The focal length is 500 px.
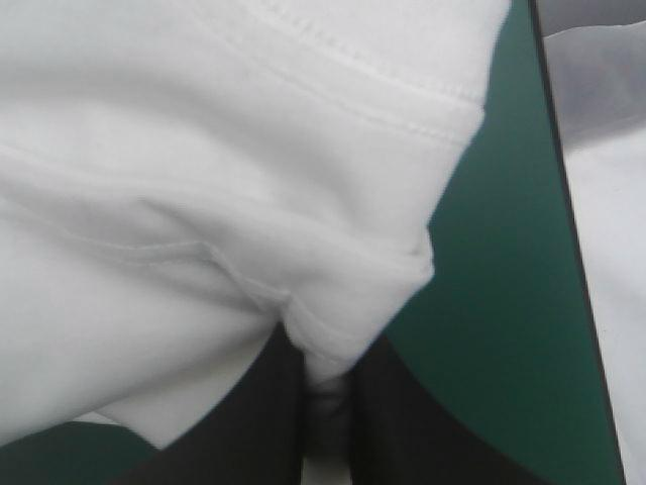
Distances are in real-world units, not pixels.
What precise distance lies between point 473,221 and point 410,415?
4.26 inches

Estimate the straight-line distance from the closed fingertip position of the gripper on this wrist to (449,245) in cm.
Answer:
7.2

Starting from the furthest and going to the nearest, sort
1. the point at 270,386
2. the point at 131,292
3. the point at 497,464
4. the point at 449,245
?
the point at 449,245 → the point at 131,292 → the point at 270,386 → the point at 497,464

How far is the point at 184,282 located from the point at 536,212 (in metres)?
0.12

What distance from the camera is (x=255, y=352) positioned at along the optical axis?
124mm

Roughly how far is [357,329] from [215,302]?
1.48 inches

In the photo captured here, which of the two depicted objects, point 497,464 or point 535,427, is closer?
point 497,464

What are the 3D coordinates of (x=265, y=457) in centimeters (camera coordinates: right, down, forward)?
(-0.7, 3.1, 6.5)

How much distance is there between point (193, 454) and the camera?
0.214 ft

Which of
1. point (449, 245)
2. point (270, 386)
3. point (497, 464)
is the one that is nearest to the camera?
point (497, 464)

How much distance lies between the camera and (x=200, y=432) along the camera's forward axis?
0.233ft

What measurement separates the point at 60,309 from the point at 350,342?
0.07m

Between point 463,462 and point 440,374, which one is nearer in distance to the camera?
point 463,462

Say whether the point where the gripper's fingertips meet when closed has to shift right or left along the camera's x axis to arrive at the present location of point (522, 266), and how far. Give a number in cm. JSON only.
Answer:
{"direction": "right", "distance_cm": 7.0}

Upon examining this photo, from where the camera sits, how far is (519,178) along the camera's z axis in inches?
6.79

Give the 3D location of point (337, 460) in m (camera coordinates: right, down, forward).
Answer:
(0.003, 0.051, 0.106)

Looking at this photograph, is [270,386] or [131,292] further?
[131,292]

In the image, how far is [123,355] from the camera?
4.56 inches

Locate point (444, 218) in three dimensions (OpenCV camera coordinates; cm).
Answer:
(4.2, 0.0, 17.2)

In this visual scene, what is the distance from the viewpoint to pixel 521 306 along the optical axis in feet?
0.60

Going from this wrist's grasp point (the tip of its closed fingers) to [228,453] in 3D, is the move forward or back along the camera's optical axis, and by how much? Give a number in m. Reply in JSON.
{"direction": "back", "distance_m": 0.057}

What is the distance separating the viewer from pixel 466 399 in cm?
18.5

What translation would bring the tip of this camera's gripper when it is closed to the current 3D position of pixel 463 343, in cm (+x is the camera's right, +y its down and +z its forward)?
(5.0, 1.3, 6.0)

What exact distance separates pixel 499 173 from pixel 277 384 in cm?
11.8

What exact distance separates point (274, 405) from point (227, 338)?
4.2cm

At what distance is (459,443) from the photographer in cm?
7.0

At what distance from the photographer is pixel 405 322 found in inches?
7.04
